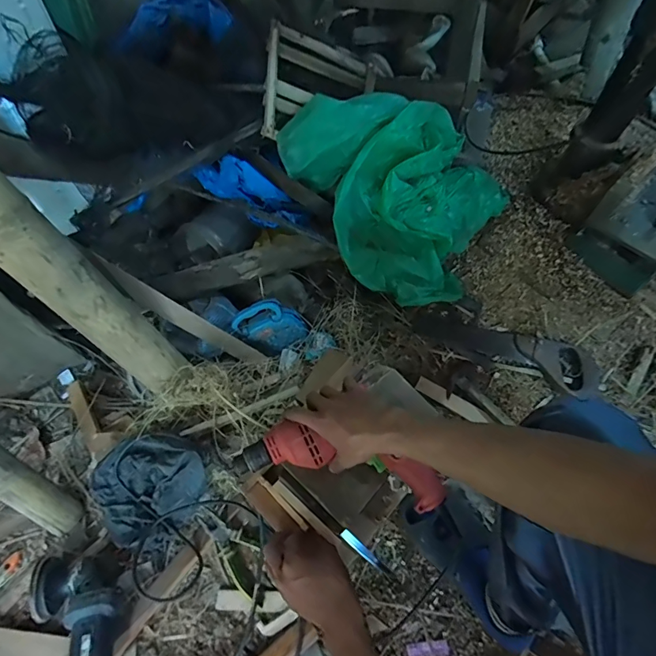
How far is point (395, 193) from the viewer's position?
0.741 meters

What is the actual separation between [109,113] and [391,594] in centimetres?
91.4

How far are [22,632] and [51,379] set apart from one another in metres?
0.431

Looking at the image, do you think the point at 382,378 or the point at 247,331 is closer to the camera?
the point at 382,378

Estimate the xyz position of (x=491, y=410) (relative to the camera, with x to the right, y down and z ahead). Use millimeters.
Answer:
(302, 153, 777)

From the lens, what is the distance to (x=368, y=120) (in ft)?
2.551

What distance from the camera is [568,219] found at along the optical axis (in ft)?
2.734

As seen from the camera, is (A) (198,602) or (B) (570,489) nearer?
(B) (570,489)

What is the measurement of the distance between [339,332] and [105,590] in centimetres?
55.8

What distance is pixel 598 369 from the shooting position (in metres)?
0.796

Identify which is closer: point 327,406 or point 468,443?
point 468,443

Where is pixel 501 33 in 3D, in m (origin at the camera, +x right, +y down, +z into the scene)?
(0.482, -0.817, 1.164)

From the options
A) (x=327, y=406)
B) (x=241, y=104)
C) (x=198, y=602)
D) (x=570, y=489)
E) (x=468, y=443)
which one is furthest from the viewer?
(x=241, y=104)

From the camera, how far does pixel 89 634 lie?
0.610 metres

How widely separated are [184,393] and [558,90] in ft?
3.978

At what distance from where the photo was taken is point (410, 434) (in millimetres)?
408

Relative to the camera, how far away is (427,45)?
1.142 m

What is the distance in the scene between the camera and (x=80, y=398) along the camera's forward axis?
0.835m

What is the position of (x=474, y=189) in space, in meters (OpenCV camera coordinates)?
(0.283, -0.267, 0.813)

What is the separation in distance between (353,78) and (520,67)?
2.004 feet

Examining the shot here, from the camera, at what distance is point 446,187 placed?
0.821 metres

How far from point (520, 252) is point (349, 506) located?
2.102ft

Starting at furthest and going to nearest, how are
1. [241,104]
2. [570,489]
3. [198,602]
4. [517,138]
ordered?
[517,138], [241,104], [198,602], [570,489]
